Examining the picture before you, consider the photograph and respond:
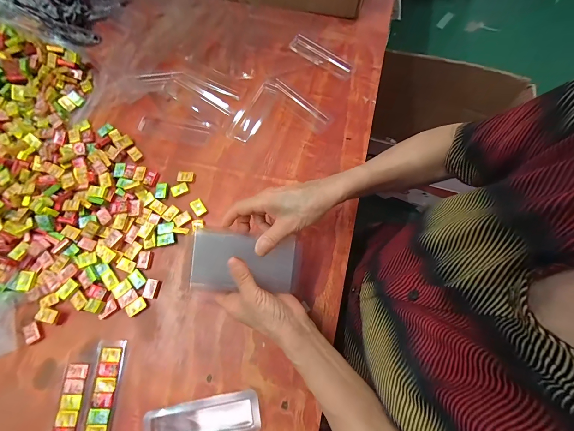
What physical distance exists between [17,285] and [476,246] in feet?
1.847

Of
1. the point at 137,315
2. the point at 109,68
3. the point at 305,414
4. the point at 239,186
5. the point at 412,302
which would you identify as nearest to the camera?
the point at 412,302

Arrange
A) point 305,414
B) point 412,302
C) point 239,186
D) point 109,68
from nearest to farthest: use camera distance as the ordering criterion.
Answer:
point 412,302 → point 305,414 → point 239,186 → point 109,68

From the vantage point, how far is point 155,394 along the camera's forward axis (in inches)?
13.44

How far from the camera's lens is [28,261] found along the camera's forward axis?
0.387m

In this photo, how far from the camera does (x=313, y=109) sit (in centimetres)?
47.2

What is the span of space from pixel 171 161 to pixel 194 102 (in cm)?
11.4

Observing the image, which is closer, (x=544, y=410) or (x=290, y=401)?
(x=544, y=410)

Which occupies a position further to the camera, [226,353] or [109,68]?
[109,68]

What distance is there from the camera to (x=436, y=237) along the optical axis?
0.920 ft

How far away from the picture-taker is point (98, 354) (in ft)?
1.158

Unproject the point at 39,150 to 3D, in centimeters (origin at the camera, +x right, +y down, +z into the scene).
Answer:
(-39.2, -10.3, 42.5)

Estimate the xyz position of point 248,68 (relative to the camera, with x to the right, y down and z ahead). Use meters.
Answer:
(-0.071, -0.277, 0.505)

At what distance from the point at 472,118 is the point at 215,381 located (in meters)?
1.246

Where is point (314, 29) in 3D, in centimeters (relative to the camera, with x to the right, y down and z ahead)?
(5.5, -36.7, 53.0)

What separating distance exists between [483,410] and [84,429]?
0.424 meters

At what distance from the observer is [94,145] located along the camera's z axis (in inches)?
17.70

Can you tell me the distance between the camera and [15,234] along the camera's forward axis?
1.288ft

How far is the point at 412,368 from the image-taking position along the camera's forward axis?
0.814 ft

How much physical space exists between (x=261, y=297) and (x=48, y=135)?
46.7cm

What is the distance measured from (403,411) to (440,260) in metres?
0.146

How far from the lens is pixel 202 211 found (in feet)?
1.359
